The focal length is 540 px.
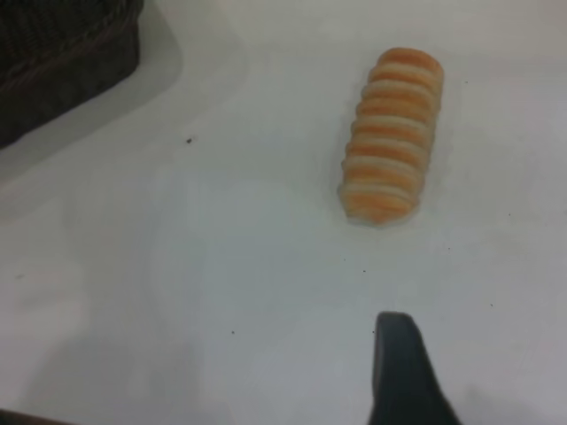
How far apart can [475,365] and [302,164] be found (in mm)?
204

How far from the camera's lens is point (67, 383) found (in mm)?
420

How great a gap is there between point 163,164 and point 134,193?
0.117 ft

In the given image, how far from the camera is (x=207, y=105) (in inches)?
19.13

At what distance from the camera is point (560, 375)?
0.38m

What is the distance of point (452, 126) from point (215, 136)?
20.0 cm

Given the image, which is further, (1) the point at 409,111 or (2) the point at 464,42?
(2) the point at 464,42

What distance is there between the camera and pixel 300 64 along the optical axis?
0.49 metres

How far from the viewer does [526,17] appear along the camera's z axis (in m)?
0.47

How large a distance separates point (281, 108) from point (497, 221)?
202 millimetres

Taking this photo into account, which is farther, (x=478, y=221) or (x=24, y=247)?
(x=24, y=247)

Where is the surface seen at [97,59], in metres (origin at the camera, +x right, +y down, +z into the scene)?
(-0.156, -0.135, 0.466)

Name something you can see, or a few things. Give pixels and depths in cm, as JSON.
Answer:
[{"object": "basket", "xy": [62, 62], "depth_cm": 45.1}]

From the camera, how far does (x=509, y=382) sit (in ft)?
1.24

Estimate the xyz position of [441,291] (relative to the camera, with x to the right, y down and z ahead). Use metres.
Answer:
(0.121, 0.056, 0.404)

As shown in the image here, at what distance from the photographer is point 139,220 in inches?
18.02

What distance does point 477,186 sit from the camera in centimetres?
42.7
